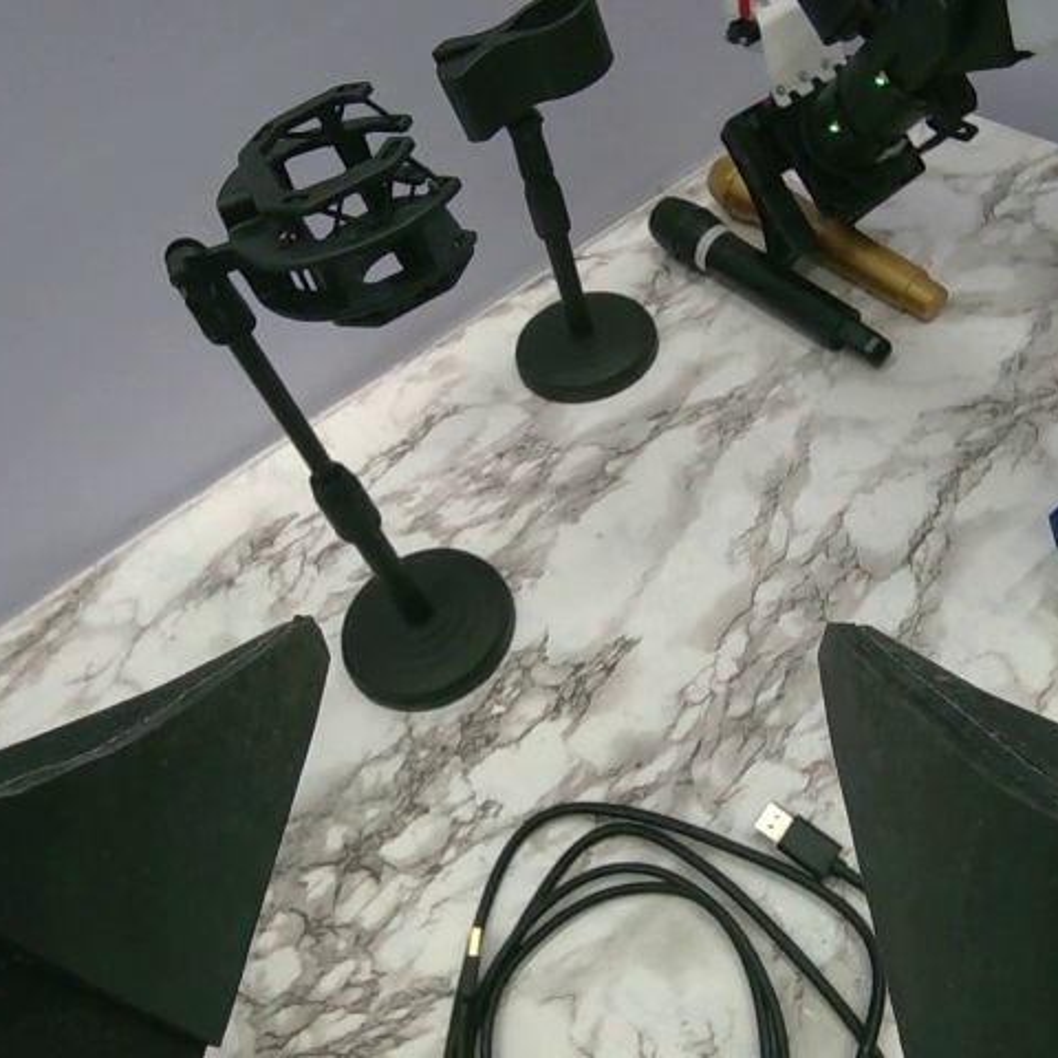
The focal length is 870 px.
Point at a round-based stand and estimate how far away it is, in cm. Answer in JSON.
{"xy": [404, 666], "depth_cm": 51.2}
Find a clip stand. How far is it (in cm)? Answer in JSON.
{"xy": [591, 342], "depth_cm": 64.8}
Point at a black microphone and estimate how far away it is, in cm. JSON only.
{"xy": [688, 230], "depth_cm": 67.8}
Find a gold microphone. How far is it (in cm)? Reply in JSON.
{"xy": [860, 258], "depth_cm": 63.5}
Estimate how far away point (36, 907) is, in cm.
7.4
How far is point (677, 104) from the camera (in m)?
0.742
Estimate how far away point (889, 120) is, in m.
0.504
